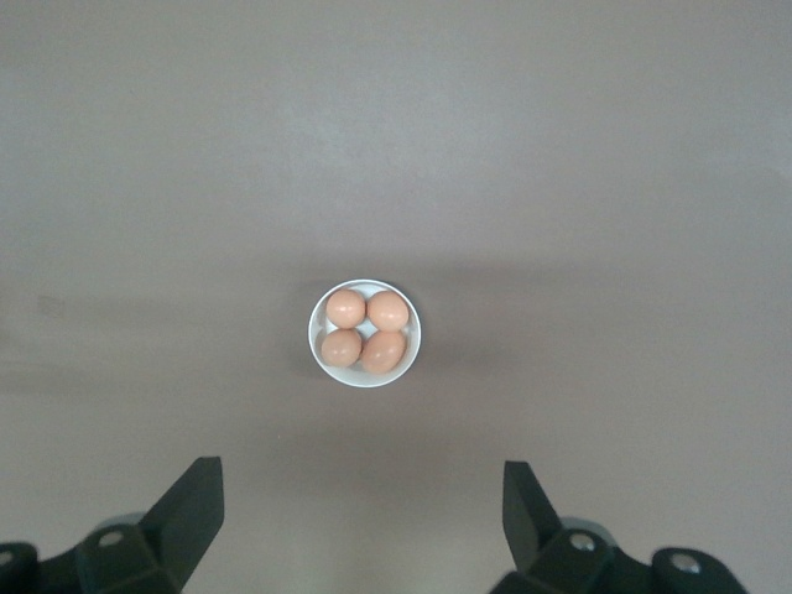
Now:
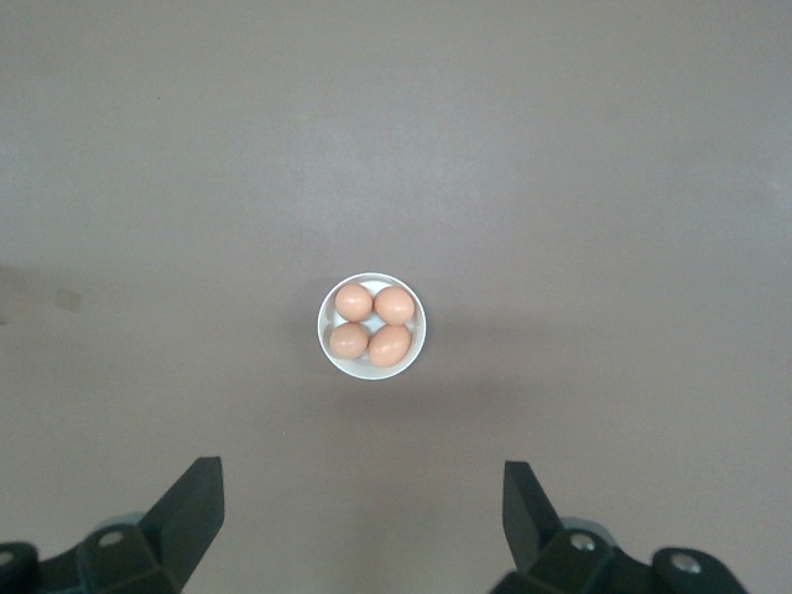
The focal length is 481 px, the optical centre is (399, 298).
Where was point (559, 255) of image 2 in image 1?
[561, 254]
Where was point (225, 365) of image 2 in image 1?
[216, 371]
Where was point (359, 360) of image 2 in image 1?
[352, 367]
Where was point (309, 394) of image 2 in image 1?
[303, 398]
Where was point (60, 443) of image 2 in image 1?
[53, 450]
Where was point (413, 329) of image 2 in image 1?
[408, 334]
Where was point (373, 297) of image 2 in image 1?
[365, 303]
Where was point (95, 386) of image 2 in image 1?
[85, 393]
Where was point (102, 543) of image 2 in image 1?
on the gripper
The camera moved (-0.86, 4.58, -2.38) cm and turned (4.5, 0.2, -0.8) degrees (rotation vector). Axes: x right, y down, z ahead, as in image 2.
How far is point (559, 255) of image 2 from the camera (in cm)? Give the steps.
Match in image 1: (561, 254)
Lens distortion: small
Corrected for the turn = (561, 254) rotated by (-4.5, -0.2, 0.8) degrees = (559, 294)
Shift in y = 294 − 255 = 39 px
Pixels from centre = 294 − 298 = -4 px
Depth = (focal length × move down − pixels from centre × move ahead) / shift = (481 × 4.58 − (-4) × (-2.38)) / 39 = (2202.98 − 9.52) / 39 = 2193.46 / 39 = 56.2 cm
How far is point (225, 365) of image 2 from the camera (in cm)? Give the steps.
Match in image 1: (216, 371)
Lens distortion: small
Corrected for the turn = (216, 371) rotated by (-4.5, -0.2, 0.8) degrees = (210, 408)
Shift in y = 408 − 365 = 43 px
Pixels from centre = 408 − 298 = 110 px
Depth = (focal length × move down − pixels from centre × move ahead) / shift = (481 × 4.58 − 110 × (-2.38)) / 43 = (2202.98 − (-261.8)) / 43 = 2464.78 / 43 = 57.3 cm
